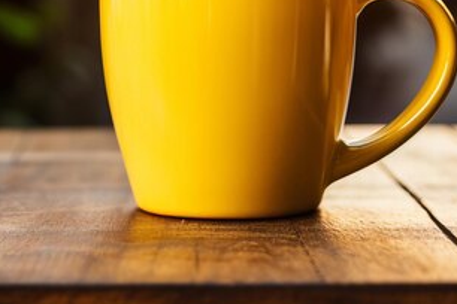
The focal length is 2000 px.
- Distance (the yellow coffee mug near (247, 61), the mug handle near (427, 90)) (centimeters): 7
